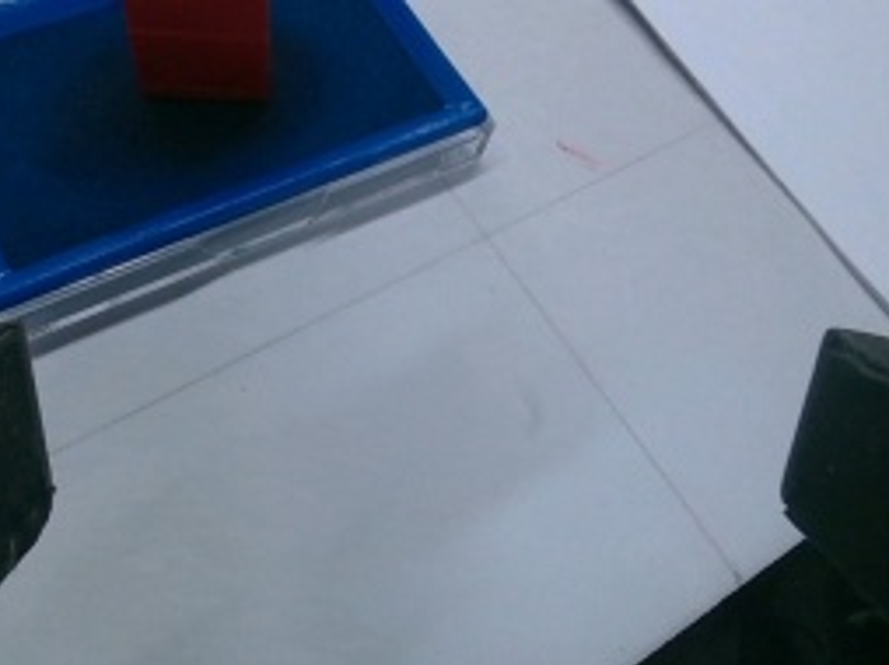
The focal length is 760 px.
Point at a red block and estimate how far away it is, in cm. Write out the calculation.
Location: (201, 40)
Endpoints: (134, 49), (271, 49)
Span in the image = 271 - 134 = 137 px
Actual span ~ 3.2 cm
Depth = focal length * actual span / span in the image = 760 * 3.2 / 137 = 17.8 cm
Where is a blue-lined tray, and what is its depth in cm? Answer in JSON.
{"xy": [110, 187], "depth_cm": 17.9}
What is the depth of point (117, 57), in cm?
19.4
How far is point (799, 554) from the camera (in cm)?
18.2
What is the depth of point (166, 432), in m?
0.174
